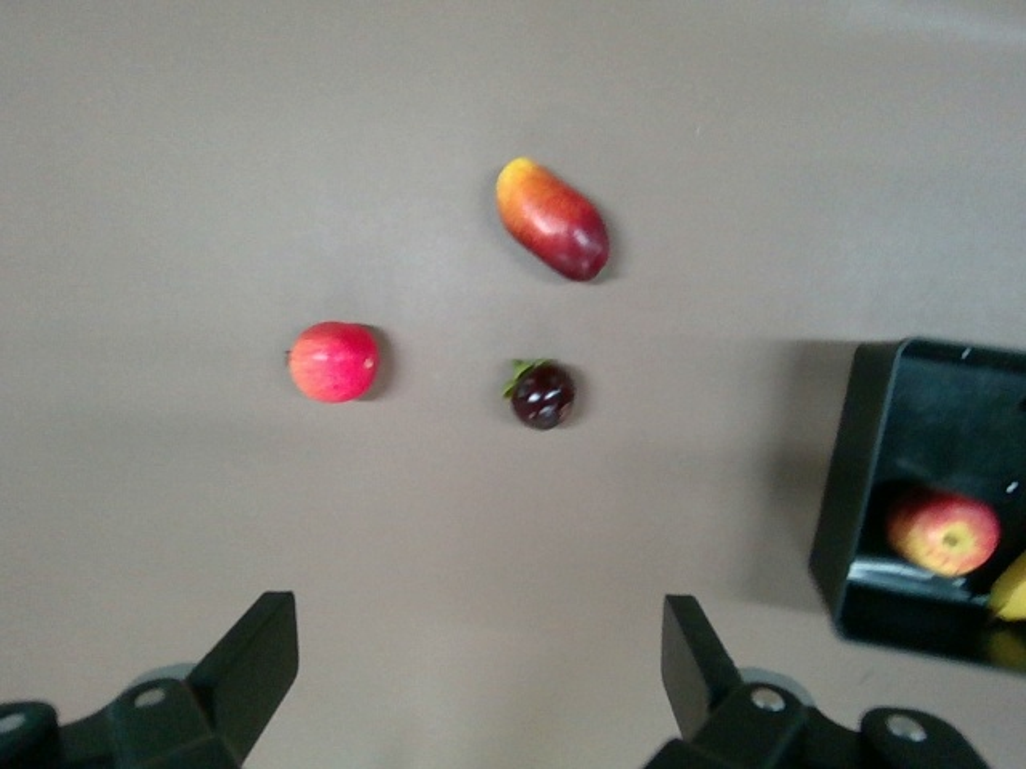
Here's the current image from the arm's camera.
Is the red-and-yellow mango-like fruit at column 542, row 212 under 6in across?
A) Yes
B) No
=> A
The red-and-yellow mango-like fruit at column 542, row 212 stays where it is. Does the plain pinkish-red round fruit at column 332, row 359 need to be moved left or right to reach it?
A) left
B) right
=> B
Which vertical direction in the frame gets the red-and-yellow mango-like fruit at column 542, row 212 over to the plain pinkish-red round fruit at column 332, row 359?
A) down
B) up
=> A
In this wrist-camera shot, is the box at column 935, row 409 to the right or the left of the red-and-yellow mango-like fruit at column 542, row 212?
A) right
B) left
=> A
Does the plain pinkish-red round fruit at column 332, row 359 measure wider than 6.2in?
A) No
B) Yes
=> A
The red-and-yellow mango-like fruit at column 542, row 212 remains still. In the picture, must the box at column 935, row 409 travel down or up to get to it?
A) down
B) up
=> B
